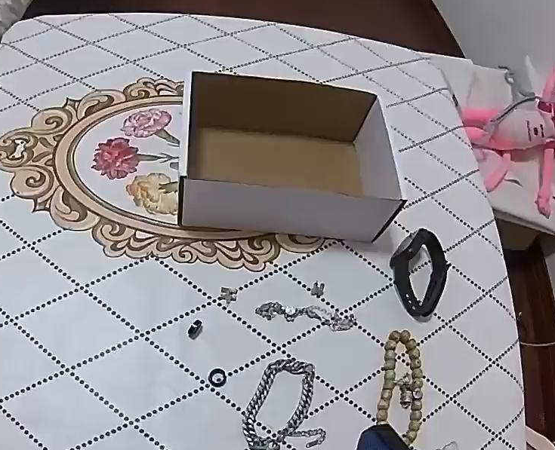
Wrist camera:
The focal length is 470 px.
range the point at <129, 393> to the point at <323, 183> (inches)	10.0
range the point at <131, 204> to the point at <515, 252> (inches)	37.7
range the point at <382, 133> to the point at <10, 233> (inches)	13.1
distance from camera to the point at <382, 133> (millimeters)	402
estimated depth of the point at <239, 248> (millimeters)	382
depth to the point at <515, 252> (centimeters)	102.3
